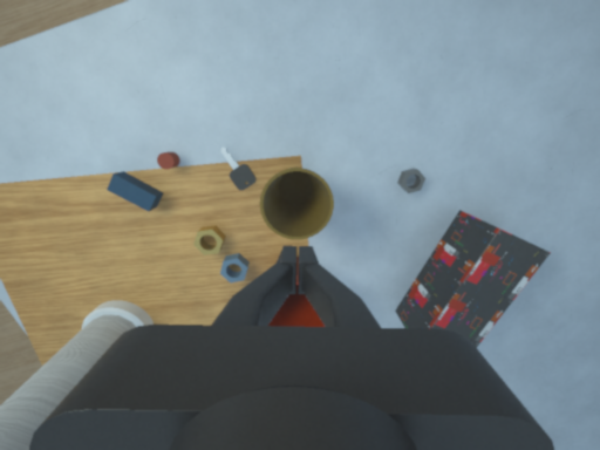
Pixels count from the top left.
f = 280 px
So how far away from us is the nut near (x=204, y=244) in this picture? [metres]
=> It's 0.358 metres away.
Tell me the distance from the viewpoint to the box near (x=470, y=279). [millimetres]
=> About 306 millimetres.
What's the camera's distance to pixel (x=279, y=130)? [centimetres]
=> It's roughly 32.4 centimetres from the lens.
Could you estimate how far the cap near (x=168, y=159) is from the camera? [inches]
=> The cap near (x=168, y=159) sits about 12.3 inches away.
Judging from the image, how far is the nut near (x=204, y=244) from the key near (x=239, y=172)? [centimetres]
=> approx 10.3 centimetres
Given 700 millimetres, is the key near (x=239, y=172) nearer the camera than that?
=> Yes
